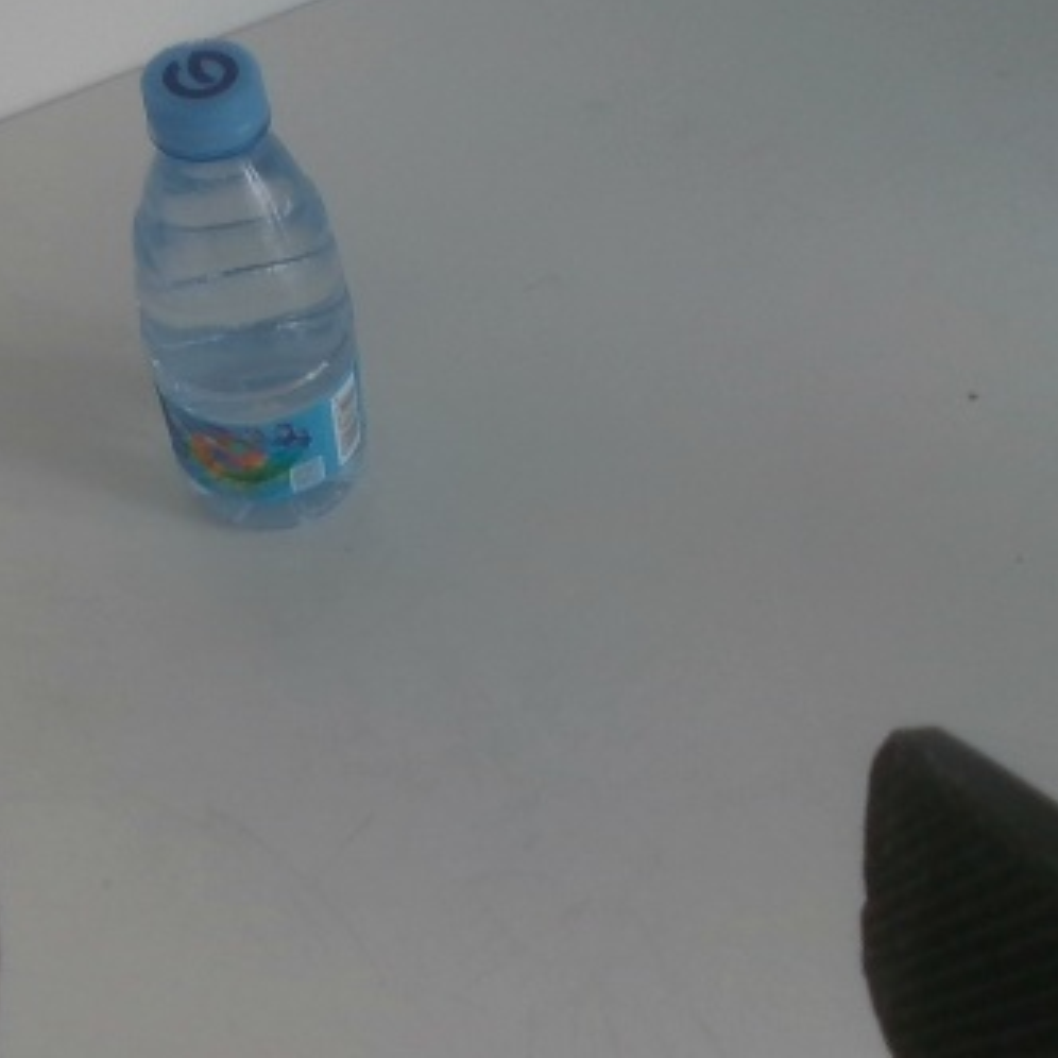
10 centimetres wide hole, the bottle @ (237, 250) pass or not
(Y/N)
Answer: Y
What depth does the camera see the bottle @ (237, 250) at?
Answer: about 15.7 inches
